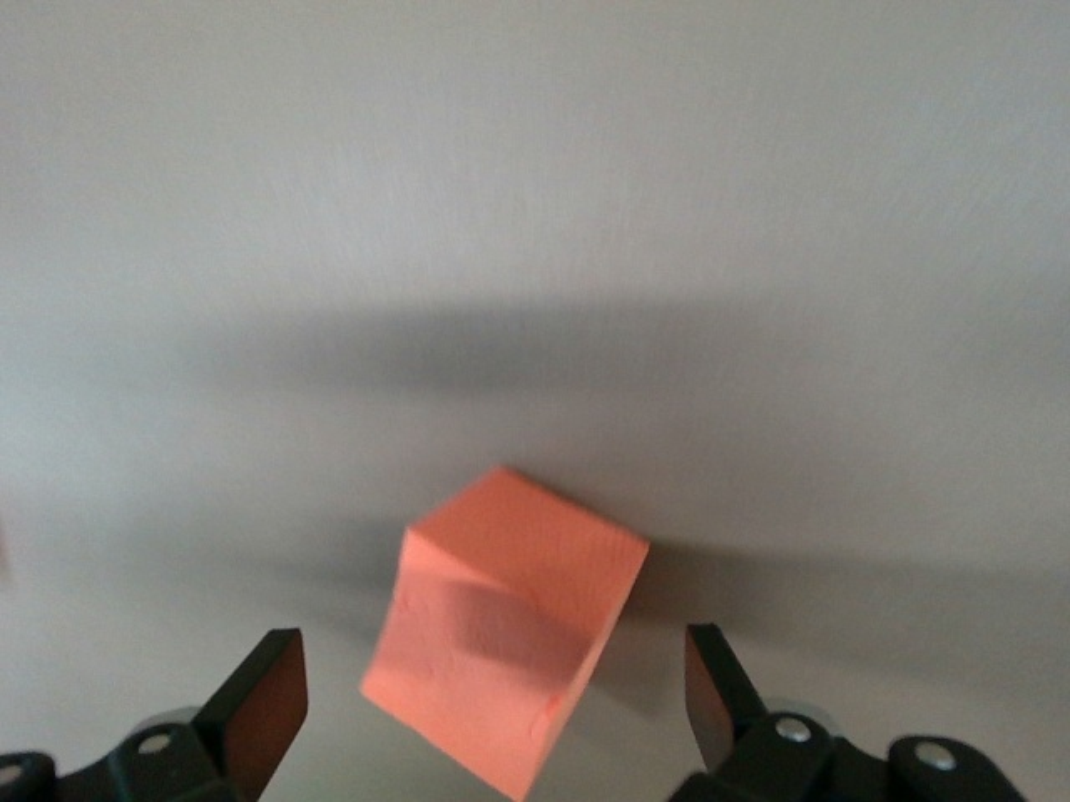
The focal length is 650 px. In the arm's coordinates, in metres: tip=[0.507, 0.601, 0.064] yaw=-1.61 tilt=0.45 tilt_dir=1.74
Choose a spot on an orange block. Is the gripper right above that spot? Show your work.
Orange block: at (502, 650)
Where the gripper would land: (508, 626)
Gap right in the image ≈ -0.002 m
Gap up in the image ≈ -0.007 m
Image right, in the arm's axes = (cos(yaw), sin(yaw)) = (cos(-1.61), sin(-1.61)) = (-0.039, -0.999)
Image up, in the arm's axes = (-sin(yaw), cos(yaw)) = (0.999, -0.039)
Move = gap right * image right + gap up * image up = -0.002 * (-0.039, -0.999) + (-0.007) * (0.999, -0.039) = (-0.007, 0.002) m
Target = tip + move = (0.507, 0.601) + (-0.007, 0.002) = (0.500, 0.603) m
Length of the move = sqrt((-0.007)^2 + 0.002^2) = 0.007 m
Lined up (within 0.02 m)? 0.007 < 0.02, so yes
